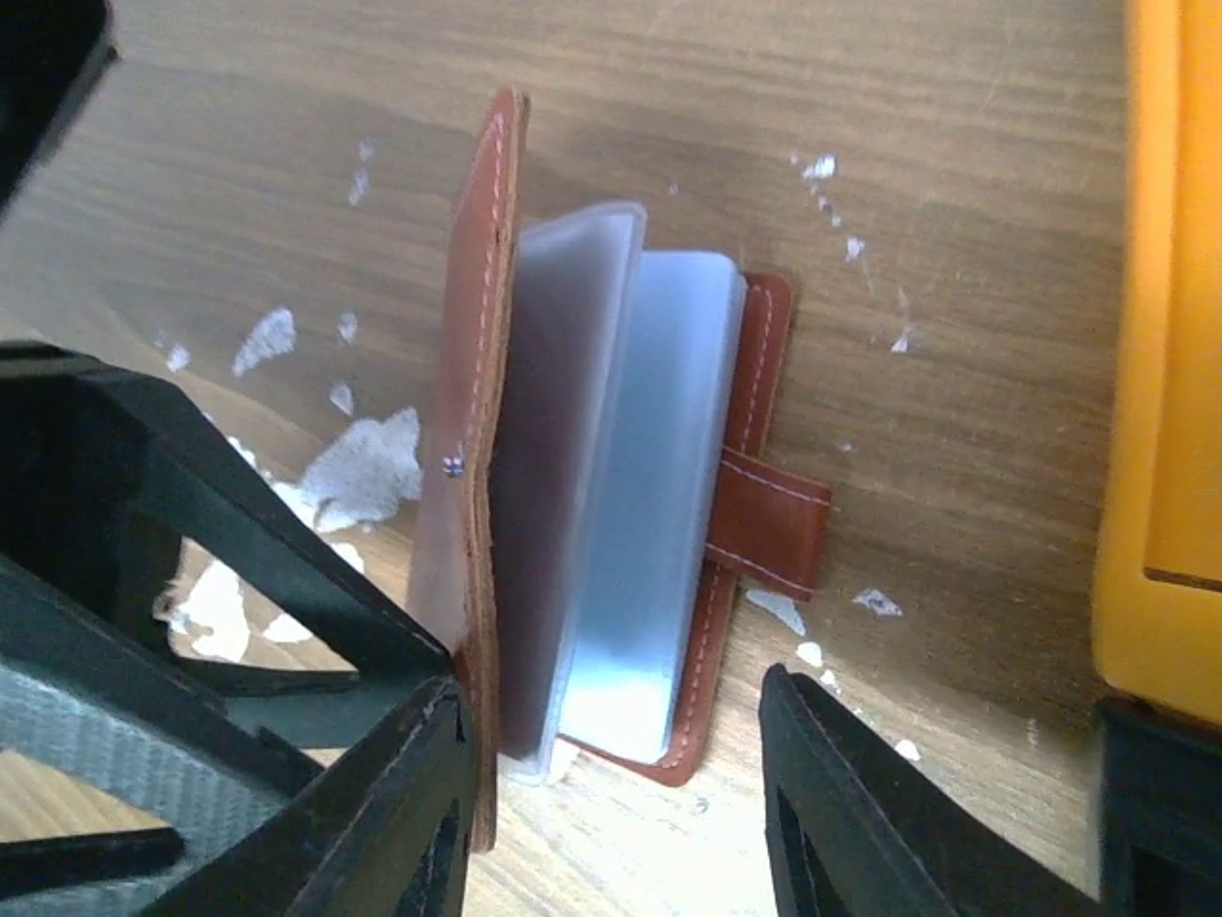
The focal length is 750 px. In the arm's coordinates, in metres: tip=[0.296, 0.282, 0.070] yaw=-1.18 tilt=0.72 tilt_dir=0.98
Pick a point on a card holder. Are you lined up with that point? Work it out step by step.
Card holder: pixel (524, 577)
Where the gripper would land if lowered straight down: (748, 658)
Offset right in the image ≈ -0.022 m
Offset up in the image ≈ 0.018 m
Image right, in the arm's axes = (cos(yaw), sin(yaw)) = (cos(-1.18), sin(-1.18)) = (0.381, -0.925)
Image up, in the arm's axes = (-sin(yaw), cos(yaw)) = (0.925, 0.381)
Move = offset right · image right + offset up · image up = -0.022 · (0.381, -0.925) + 0.018 · (0.925, 0.381) = (0.008, 0.027) m
Goal = tip + move = (0.296, 0.282) + (0.008, 0.027) = (0.304, 0.309) m
Length of the move = √(0.008² + 0.027²) = 0.028 m
Lined up (within 0.02 m)? 0.028 ≥ 0.02, so no
